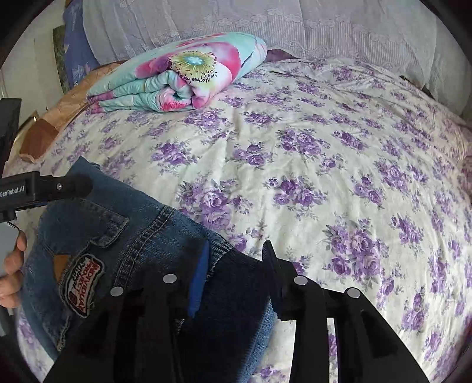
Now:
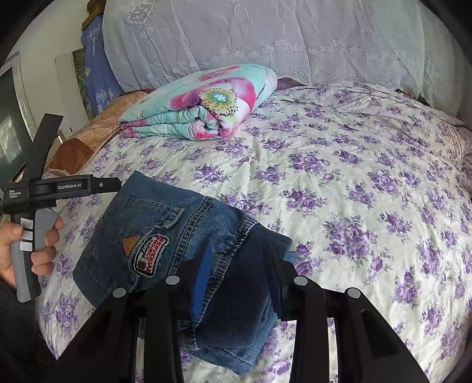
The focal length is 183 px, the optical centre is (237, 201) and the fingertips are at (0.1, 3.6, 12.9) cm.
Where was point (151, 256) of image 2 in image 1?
[83, 290]
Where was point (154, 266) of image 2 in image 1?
[86, 305]
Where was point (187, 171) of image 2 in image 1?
[145, 150]
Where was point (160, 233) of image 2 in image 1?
[95, 254]
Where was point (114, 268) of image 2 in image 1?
[48, 296]
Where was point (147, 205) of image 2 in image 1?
[84, 208]
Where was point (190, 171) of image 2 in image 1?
[149, 149]
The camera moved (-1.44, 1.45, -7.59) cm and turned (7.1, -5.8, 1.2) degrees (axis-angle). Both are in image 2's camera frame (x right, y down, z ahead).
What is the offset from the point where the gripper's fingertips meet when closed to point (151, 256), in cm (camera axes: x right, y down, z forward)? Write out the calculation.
Match in image 1: (83, 290)
Lens distortion: too large to triangulate
Estimated depth ≈ 14.5 cm
Right of the camera ≈ -7.7 cm
Down from the camera ≈ 5.0 cm
From the fingertips = (right, down, depth) - fingertips = (-7.7, 5.0, 14.5) - (0.1, 3.6, 12.9) = (-7.8, 1.4, 1.6) cm
Between the fingers? no
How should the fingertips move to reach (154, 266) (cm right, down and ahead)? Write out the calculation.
Match in image 1: (86, 305)
Lens distortion: too large to triangulate
Estimated depth ≈ 13.9 cm
Right of the camera ≈ -7.2 cm
Down from the camera ≈ 5.7 cm
From the fingertips = (right, down, depth) - fingertips = (-7.2, 5.7, 13.9) - (0.1, 3.6, 12.9) = (-7.3, 2.1, 1.0) cm
Between the fingers? no
